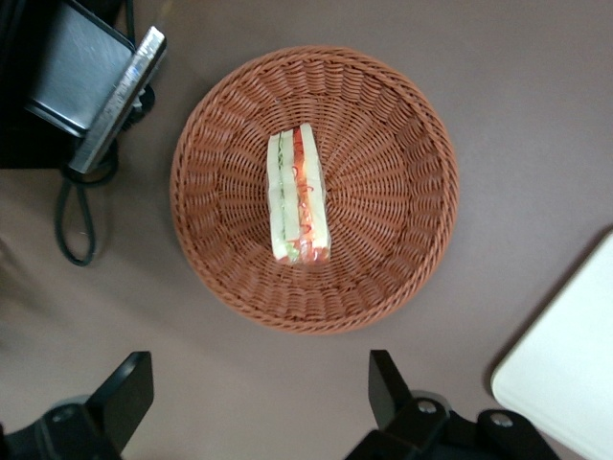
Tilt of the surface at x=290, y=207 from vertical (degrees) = 49°
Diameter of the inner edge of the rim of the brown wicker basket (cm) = 27.3 centimetres
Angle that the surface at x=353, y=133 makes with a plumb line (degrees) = 88°
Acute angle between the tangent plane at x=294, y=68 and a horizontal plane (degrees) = 56°
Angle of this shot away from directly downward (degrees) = 10°
